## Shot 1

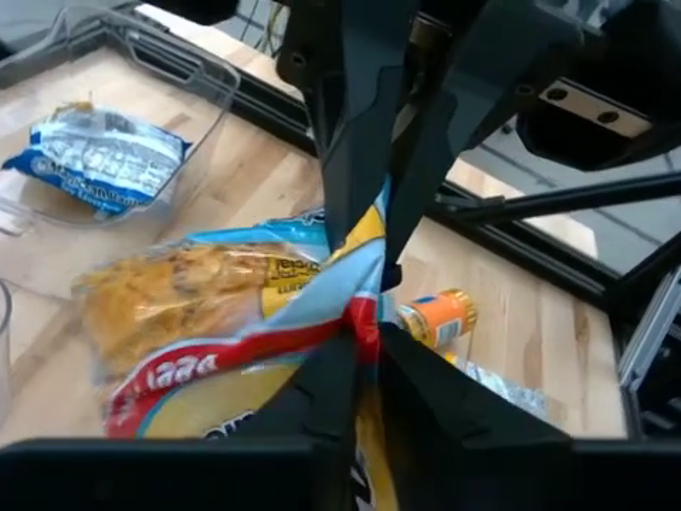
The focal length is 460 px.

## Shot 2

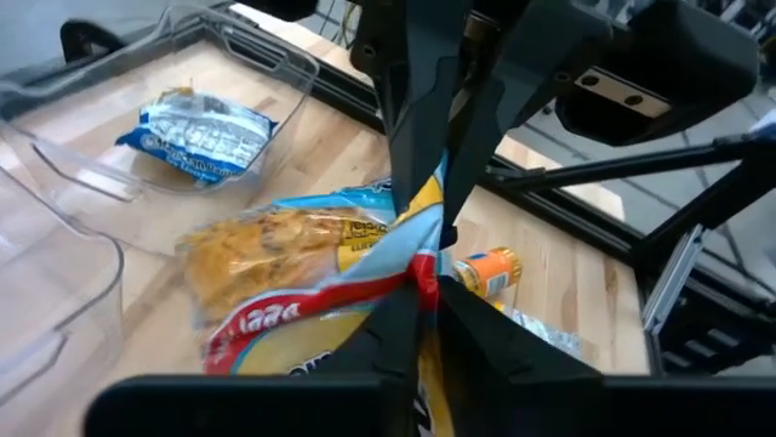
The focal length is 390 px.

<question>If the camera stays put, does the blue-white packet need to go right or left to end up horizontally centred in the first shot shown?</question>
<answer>Right</answer>
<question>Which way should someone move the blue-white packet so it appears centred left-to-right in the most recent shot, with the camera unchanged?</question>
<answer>Right</answer>
